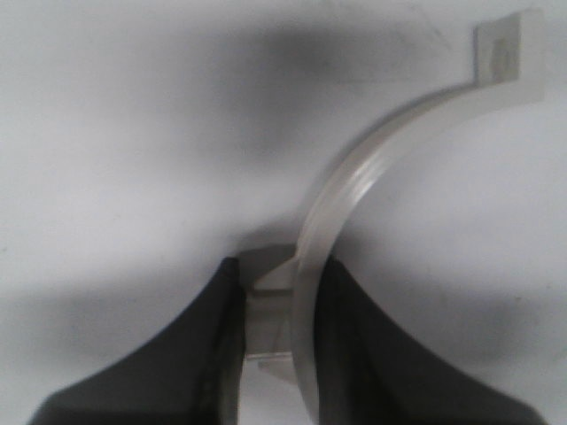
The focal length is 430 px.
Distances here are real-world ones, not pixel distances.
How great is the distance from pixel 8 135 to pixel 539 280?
0.151 meters

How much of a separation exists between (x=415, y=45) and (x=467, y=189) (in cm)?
4.2

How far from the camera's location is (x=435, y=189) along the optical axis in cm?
12.1

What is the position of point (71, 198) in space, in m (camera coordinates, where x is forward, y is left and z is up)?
(0.113, 0.055, -0.002)

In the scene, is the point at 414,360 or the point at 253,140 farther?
the point at 253,140

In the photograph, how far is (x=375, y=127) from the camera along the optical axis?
0.115 m

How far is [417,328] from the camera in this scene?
5.06 inches

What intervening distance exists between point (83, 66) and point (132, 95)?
1.3 cm

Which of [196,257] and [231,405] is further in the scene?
[196,257]

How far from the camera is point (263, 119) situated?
11.3 centimetres

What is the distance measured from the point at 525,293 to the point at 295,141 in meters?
0.083

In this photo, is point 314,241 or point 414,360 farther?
point 314,241

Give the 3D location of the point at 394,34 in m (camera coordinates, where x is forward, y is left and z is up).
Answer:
(0.111, -0.028, 0.040)

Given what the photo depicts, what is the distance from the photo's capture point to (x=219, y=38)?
0.109m

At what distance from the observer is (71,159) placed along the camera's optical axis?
111 millimetres

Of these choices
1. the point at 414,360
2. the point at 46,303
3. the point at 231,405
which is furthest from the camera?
the point at 46,303

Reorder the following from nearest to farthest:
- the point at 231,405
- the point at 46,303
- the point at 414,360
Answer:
the point at 414,360, the point at 231,405, the point at 46,303

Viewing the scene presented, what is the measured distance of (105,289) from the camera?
118mm

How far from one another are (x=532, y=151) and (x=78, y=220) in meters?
0.124

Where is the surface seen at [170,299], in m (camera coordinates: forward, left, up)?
(0.120, 0.031, -0.029)

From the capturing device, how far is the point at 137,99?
0.359 ft

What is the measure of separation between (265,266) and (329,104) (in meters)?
0.047

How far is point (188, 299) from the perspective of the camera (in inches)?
4.74
